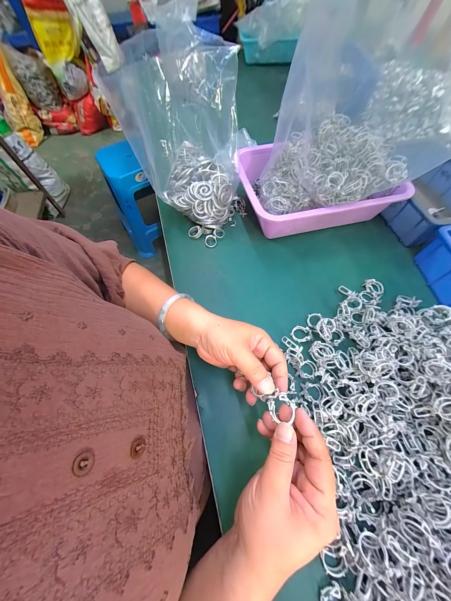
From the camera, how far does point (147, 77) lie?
279 mm

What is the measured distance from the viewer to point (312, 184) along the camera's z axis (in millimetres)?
342

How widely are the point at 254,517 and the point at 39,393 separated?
0.586 ft

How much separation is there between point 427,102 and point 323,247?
0.56m

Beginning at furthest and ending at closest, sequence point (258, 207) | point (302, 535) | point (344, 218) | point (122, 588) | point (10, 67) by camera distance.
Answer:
point (10, 67)
point (344, 218)
point (258, 207)
point (302, 535)
point (122, 588)

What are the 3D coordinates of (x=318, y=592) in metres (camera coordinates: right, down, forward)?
(0.094, 0.297, 0.207)

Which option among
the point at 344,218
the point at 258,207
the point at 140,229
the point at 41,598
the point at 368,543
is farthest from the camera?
the point at 140,229

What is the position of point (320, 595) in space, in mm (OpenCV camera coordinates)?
(96, 296, 205)

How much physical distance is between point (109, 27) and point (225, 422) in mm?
2268

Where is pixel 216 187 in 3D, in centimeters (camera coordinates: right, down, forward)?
(-1.7, -21.4, 38.8)

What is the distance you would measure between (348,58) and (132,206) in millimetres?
1036

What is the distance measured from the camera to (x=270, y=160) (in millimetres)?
400

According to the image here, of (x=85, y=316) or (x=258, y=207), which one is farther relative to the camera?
(x=258, y=207)

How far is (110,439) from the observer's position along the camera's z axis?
0.493 ft

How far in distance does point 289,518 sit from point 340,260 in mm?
397

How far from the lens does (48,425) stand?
0.13m

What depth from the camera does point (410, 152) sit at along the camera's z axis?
21.48 inches

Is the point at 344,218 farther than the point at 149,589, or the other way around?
the point at 344,218

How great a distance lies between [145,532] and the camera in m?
0.14

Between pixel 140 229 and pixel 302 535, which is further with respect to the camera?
pixel 140 229

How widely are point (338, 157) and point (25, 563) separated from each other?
20.86 inches

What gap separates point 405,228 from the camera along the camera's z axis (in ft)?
1.34

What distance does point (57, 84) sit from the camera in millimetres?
1624
